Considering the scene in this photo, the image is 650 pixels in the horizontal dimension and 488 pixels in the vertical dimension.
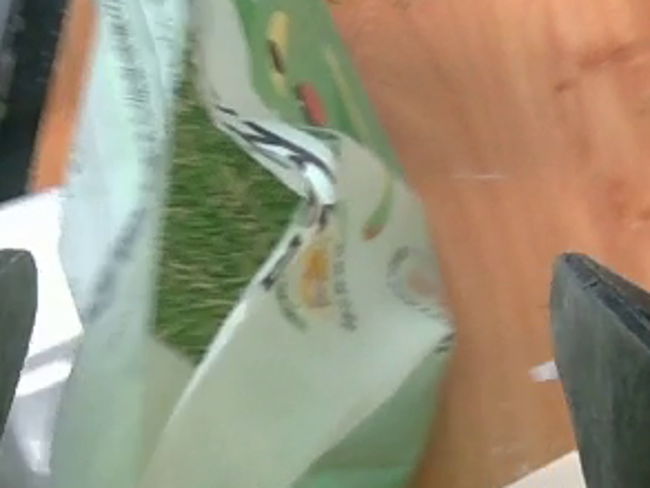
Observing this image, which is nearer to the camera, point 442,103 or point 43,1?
point 442,103

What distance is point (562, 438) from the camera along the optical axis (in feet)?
1.069

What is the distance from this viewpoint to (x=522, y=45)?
0.426 metres

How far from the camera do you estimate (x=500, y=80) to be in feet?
1.362

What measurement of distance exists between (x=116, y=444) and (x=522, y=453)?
0.623ft

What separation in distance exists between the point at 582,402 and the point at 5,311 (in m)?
0.091

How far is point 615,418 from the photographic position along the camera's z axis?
120 millimetres

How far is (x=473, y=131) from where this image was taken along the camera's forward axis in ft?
1.319

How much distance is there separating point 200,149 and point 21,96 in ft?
1.082

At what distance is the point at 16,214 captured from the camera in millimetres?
368

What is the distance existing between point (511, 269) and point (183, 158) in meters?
0.224

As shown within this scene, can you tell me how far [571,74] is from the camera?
1.355 ft

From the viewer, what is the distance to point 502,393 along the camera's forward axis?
0.336 meters

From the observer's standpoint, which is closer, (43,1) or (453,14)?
(453,14)

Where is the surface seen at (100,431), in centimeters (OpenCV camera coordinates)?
(-4.5, 3.7, 17.8)

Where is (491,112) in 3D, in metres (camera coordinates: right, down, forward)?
(0.079, -0.063, 0.406)

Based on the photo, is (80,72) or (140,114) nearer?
(140,114)
